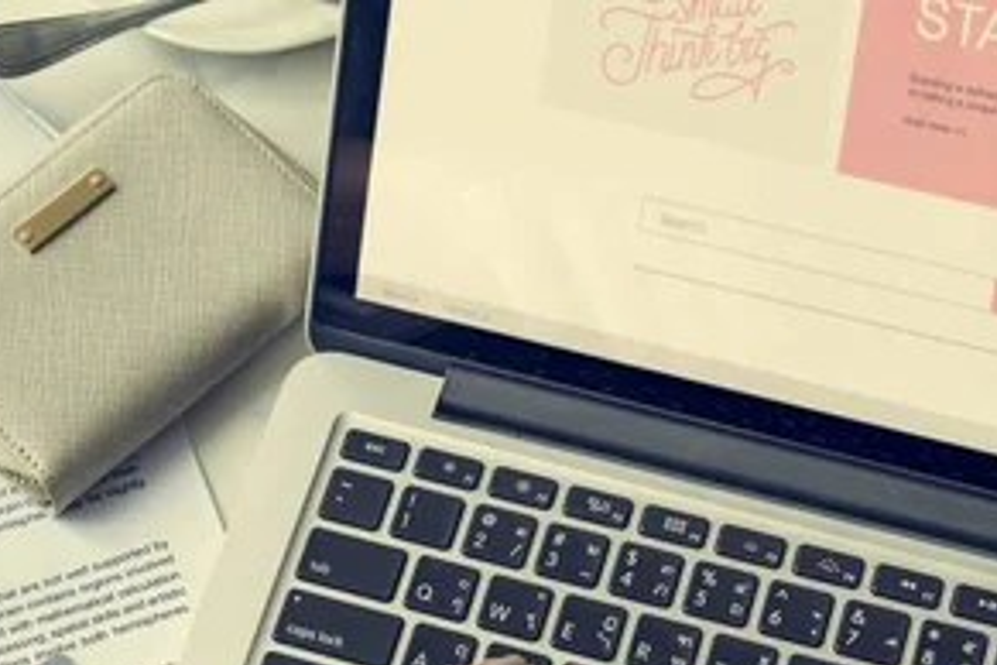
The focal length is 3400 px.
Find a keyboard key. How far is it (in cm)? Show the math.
Position in the image: (337, 629)
Edge pixels: (279, 618), (395, 642)
Apparent size = √((395 - 279)² + (642 - 618)²) = 118 px
Physical size ≈ 2.9 cm
Distance = focal length · physical size / apparent size = 3400 · 2.9 / 118 = 83.6 cm
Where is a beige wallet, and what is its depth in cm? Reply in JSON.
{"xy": [107, 286], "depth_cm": 89.4}
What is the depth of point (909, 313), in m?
0.811
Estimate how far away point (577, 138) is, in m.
0.819
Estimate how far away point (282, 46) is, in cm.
94.4
